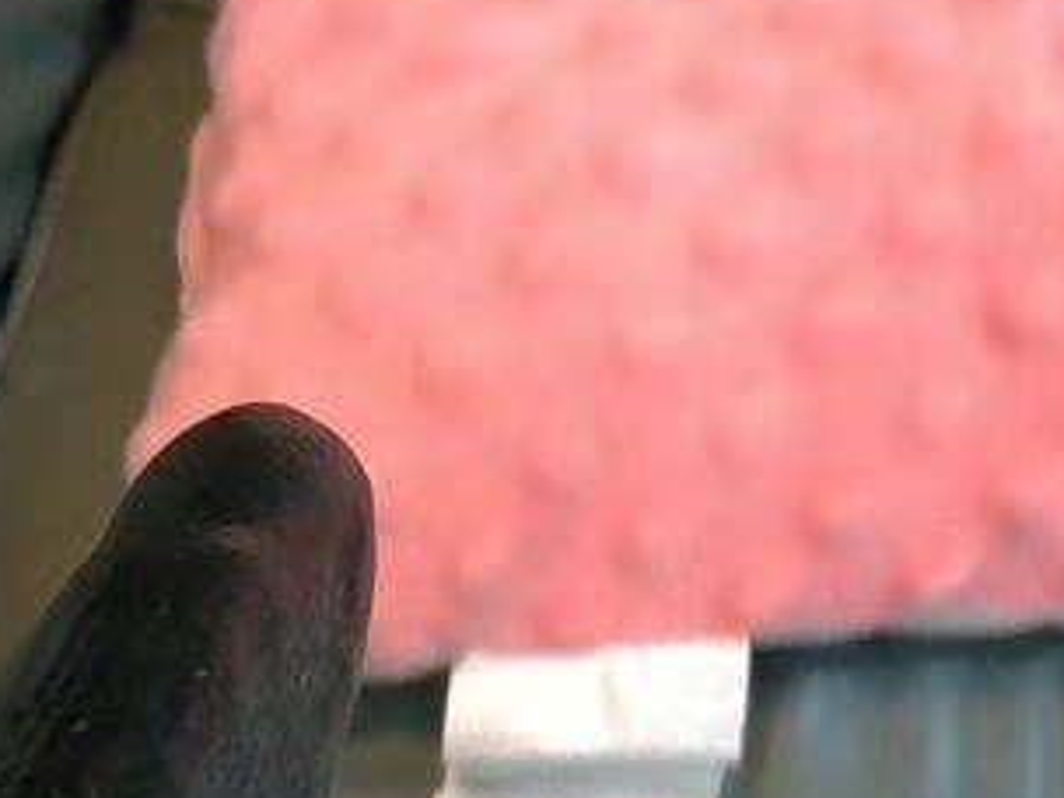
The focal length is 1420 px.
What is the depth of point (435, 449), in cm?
20.7
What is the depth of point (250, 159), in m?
0.224
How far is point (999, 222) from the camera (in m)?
0.210
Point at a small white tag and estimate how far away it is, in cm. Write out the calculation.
Position in the image: (593, 743)
Opposite edges: (442, 724), (738, 754)
Size in the image = √((738 − 442)² + (754 − 724)²) = 298 px
Physical size ≈ 4.5 cm
Distance = focal length × physical size / size in the image = 1420 × 4.5 / 298 = 21.4 cm
